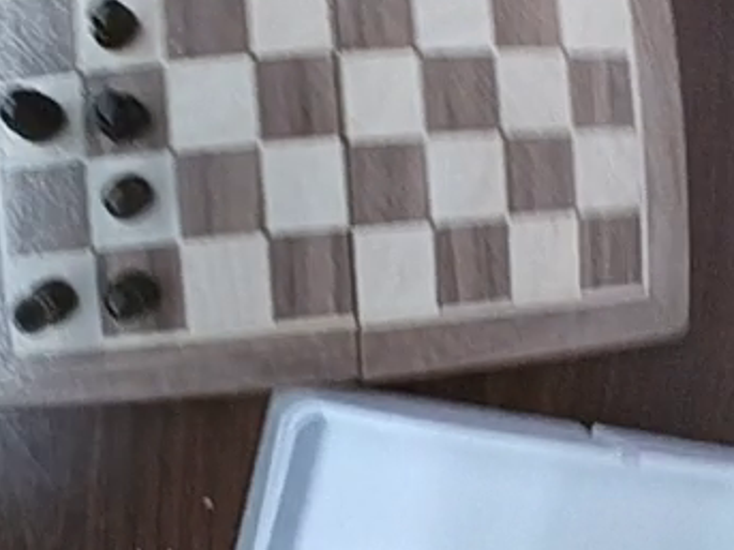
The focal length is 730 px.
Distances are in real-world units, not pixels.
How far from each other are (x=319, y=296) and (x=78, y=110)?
0.10 metres

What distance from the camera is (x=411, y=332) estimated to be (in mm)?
259

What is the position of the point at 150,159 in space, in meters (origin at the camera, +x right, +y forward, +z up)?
(-0.072, 0.233, 0.039)

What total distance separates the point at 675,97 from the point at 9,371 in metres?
0.28

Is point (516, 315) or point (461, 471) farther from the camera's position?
point (461, 471)

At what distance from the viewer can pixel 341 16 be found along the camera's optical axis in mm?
241

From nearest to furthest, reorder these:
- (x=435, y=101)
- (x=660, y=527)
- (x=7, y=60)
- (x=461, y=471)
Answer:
1. (x=7, y=60)
2. (x=435, y=101)
3. (x=461, y=471)
4. (x=660, y=527)

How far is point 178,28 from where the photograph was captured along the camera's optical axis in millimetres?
230

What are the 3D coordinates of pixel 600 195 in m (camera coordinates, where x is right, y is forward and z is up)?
(0.090, 0.271, 0.030)

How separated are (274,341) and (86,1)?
13.5cm

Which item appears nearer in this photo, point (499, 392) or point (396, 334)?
point (396, 334)

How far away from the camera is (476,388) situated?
294 mm

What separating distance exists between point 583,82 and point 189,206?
154mm

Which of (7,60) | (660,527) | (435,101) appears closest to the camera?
(7,60)

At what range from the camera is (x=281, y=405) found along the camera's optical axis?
0.25m

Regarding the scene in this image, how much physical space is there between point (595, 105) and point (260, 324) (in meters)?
0.15

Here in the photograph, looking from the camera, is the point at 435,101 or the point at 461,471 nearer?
the point at 435,101

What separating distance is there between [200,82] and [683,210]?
0.644 feet

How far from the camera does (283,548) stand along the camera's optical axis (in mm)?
280

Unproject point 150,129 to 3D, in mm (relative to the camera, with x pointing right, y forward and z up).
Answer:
(-71, 232, 49)

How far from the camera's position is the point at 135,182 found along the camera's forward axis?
0.755 ft

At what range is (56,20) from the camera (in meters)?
0.22

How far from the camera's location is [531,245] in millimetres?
266
